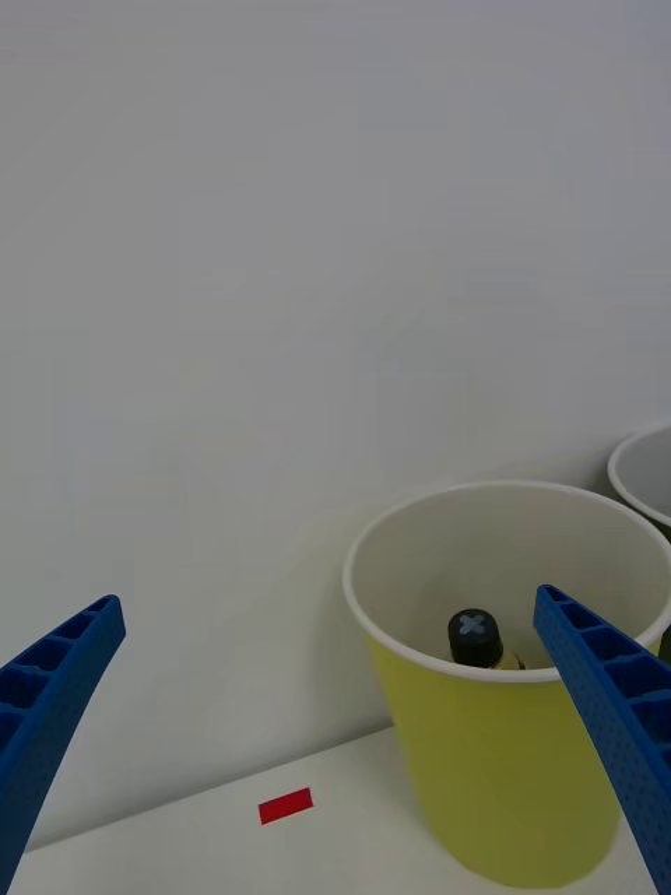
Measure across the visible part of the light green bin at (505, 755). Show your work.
True span ≈ 28.3 cm
Opposite edges: (444, 848), (534, 482)
Span in pixels = √((534 − 444)² + (848 − 482)²) = 377 px
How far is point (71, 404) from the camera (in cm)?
35.8
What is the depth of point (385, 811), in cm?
44.6
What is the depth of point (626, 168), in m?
0.407
